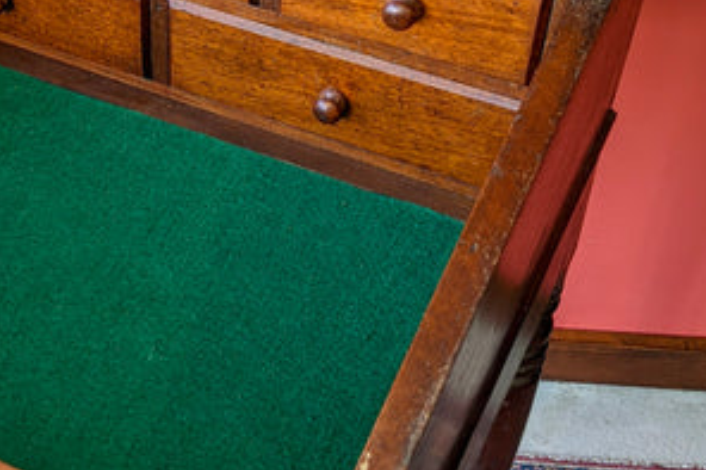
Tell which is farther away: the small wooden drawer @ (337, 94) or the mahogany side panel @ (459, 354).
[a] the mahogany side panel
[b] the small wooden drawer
b
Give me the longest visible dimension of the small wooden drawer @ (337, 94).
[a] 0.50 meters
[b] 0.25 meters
b
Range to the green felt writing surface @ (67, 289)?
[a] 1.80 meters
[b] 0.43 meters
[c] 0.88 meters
a
